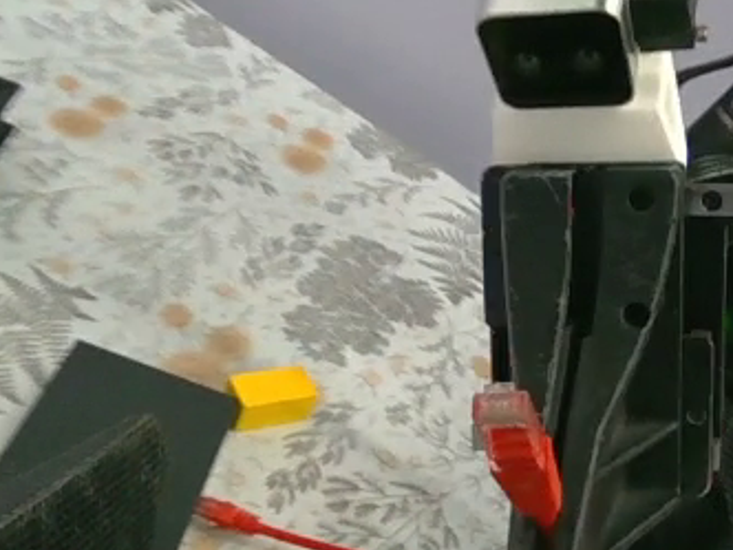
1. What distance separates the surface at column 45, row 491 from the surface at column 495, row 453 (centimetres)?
11.1 cm
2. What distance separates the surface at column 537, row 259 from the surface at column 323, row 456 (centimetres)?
34.5 cm
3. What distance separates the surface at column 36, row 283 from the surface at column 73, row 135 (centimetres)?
16.8 cm
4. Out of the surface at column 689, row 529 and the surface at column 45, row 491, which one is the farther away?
The surface at column 689, row 529
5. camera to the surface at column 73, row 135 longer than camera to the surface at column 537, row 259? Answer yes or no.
Yes
